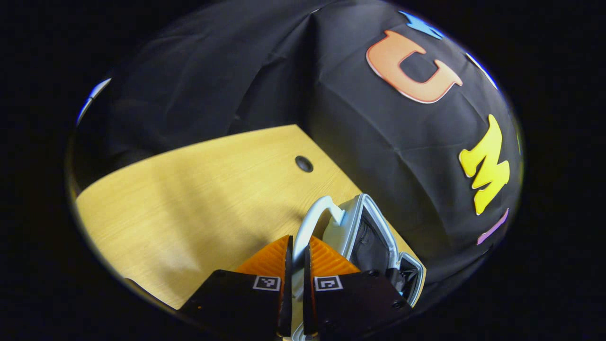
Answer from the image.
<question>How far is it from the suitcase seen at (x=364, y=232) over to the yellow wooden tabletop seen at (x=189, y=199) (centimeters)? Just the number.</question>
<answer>28.4</answer>
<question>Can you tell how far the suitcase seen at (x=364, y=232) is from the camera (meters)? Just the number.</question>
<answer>0.239</answer>
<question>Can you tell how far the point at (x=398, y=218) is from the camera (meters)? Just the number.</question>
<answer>0.421</answer>
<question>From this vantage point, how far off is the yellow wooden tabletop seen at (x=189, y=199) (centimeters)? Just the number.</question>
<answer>14.5</answer>
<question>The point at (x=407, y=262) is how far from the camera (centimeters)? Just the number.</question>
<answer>25.9</answer>
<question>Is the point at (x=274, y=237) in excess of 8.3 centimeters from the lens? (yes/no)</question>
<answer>yes</answer>
